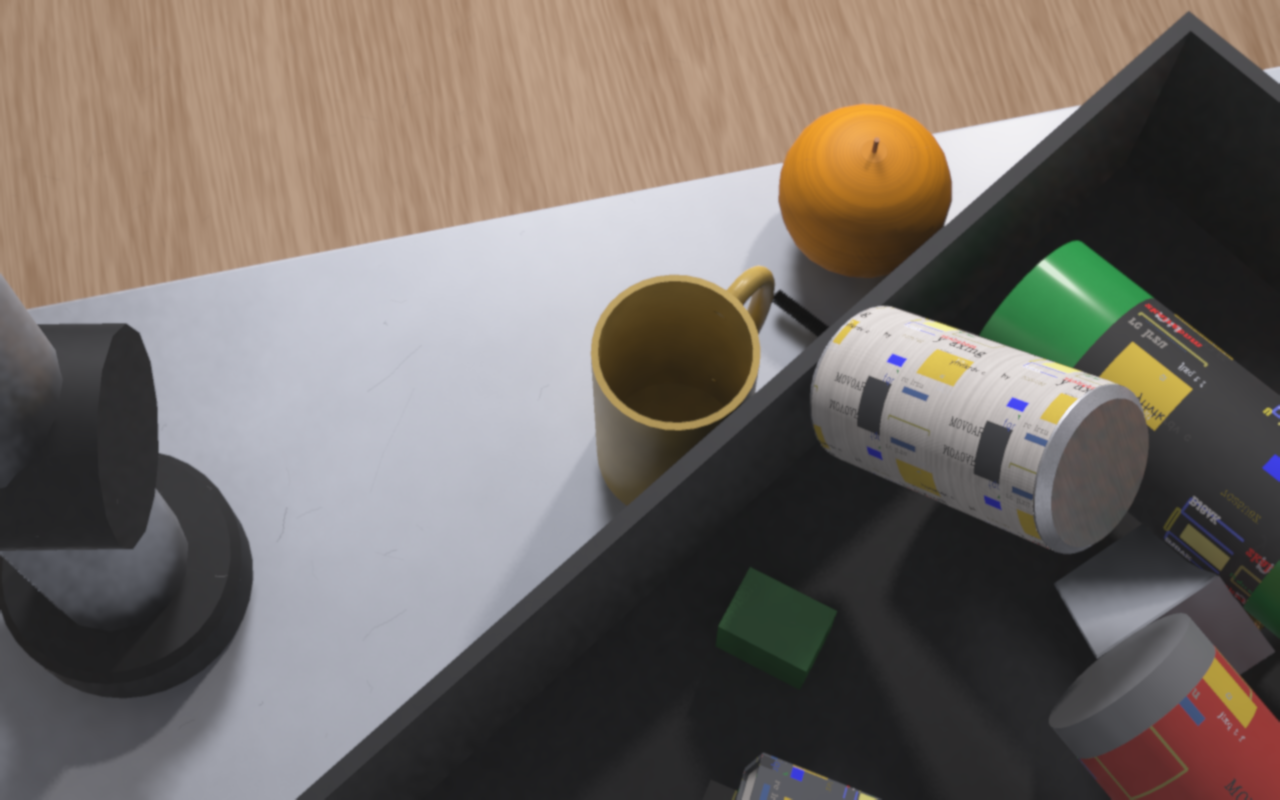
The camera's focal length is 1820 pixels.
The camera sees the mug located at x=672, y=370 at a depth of 34in.
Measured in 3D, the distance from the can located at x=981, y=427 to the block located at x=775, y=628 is 6in.
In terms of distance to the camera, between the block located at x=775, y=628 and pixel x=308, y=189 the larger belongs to pixel x=308, y=189.
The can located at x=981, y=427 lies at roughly 26in from the camera.
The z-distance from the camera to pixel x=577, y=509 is 33in.
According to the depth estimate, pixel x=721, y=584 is 33in from the camera.
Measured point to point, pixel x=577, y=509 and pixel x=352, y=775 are 8in apart.
